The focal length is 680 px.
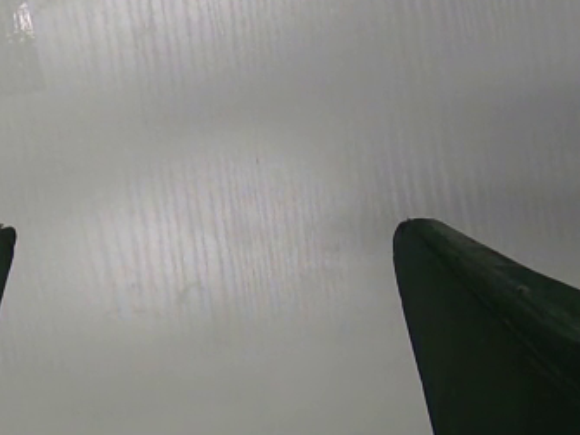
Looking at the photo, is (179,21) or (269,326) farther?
(269,326)

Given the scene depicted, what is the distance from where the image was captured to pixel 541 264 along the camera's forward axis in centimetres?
27.8

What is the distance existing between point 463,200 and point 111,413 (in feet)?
0.600

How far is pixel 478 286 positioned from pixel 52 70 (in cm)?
22.5

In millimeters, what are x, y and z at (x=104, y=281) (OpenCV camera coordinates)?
(-83, 29, 300)

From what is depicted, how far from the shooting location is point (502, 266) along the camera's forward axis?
11.8cm

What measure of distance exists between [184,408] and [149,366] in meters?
0.024

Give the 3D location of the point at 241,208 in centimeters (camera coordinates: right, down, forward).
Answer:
(-2.1, -0.4, 28.6)

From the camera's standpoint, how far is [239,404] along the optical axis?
307 mm

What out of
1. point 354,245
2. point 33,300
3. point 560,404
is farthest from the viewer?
point 33,300

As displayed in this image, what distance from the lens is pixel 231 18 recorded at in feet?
0.877

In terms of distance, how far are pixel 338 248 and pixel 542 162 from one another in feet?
0.278

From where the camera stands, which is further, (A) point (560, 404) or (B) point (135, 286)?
(B) point (135, 286)

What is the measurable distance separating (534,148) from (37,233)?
8.31 inches

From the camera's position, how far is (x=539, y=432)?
0.097 metres

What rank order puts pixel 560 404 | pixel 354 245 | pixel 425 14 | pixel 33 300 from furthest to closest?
pixel 33 300, pixel 354 245, pixel 425 14, pixel 560 404

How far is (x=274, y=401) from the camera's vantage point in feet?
1.000

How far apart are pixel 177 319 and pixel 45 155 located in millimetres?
93

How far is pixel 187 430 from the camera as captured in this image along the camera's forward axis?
31.3 centimetres

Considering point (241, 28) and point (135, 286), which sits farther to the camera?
point (135, 286)

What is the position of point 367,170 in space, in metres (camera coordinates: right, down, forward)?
(0.030, -0.019, 0.276)

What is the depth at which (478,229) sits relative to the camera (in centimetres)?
27.7

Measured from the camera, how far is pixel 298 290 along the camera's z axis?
29.2 centimetres
